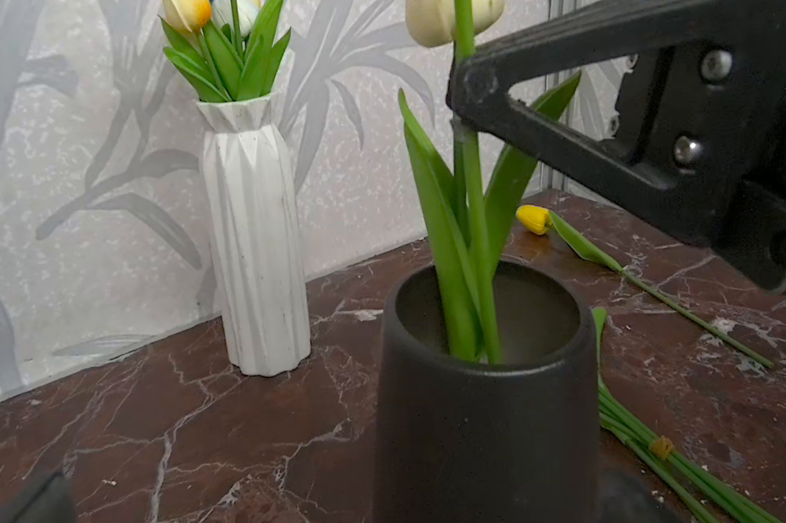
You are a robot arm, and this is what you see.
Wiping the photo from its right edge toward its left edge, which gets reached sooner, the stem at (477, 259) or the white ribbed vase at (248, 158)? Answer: the stem
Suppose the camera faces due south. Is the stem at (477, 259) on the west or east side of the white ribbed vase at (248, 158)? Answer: west
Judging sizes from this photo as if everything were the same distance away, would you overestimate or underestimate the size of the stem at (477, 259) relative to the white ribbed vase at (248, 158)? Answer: overestimate
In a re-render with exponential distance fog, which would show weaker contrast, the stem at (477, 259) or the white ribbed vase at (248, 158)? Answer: the white ribbed vase
